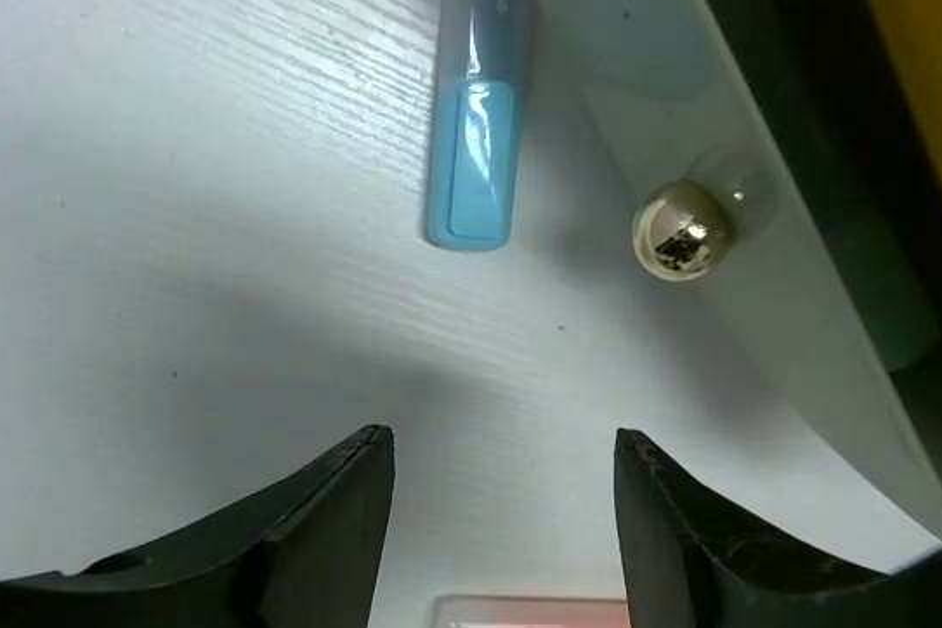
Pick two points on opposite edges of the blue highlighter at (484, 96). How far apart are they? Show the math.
Actual size: about 2.3 cm
Opposite edges: (437, 93), (523, 100)
Apparent size = sqrt((523 - 437)^2 + (100 - 93)^2) = 86 px
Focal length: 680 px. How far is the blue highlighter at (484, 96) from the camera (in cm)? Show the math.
Distance = focal length * actual size / apparent size = 680 * 2.3 / 86 = 18.2 cm
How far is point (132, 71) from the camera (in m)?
0.17
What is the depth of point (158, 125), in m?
0.18
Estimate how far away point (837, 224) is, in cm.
17.7
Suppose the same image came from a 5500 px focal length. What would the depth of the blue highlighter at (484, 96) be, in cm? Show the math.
Distance = focal length * actual size / apparent size = 5500 * 2.3 / 86 = 147.1 cm
